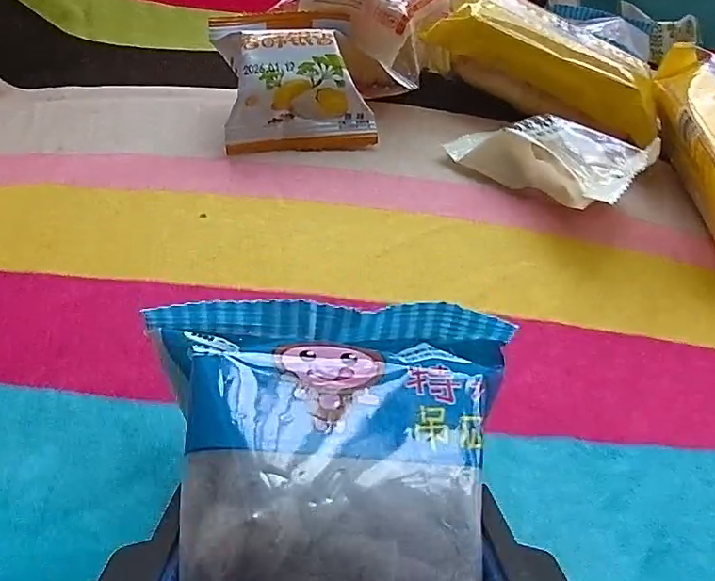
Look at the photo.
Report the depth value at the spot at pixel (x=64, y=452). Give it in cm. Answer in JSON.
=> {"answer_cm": 12.7}
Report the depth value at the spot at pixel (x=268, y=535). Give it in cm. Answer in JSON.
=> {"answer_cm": 8.3}
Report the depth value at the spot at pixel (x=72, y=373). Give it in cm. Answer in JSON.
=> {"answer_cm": 14.3}
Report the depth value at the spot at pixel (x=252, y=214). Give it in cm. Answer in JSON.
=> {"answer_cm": 19.5}
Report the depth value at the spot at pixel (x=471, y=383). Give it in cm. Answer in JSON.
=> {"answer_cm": 10.4}
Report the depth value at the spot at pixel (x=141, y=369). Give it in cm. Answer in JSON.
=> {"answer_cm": 14.7}
